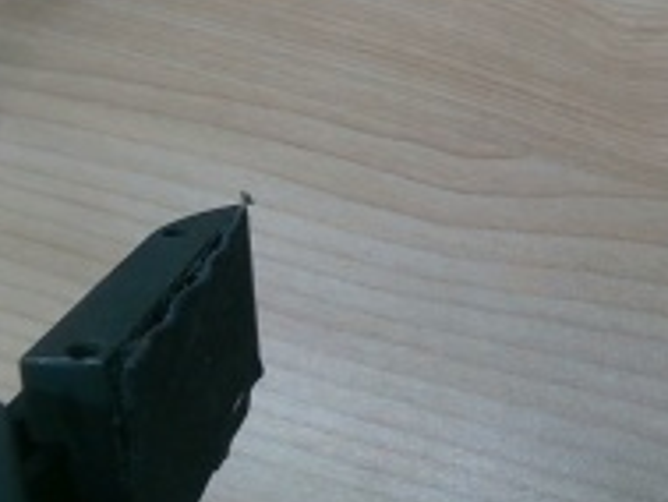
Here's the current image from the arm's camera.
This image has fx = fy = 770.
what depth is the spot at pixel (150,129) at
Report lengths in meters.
0.194 meters
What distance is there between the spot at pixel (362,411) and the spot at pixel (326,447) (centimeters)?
0.9 centimeters
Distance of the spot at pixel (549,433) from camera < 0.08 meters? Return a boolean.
false
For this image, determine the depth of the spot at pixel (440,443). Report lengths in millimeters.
147 millimeters
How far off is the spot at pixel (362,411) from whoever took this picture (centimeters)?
15.3 centimeters
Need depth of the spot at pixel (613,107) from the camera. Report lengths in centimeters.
17.7 centimeters
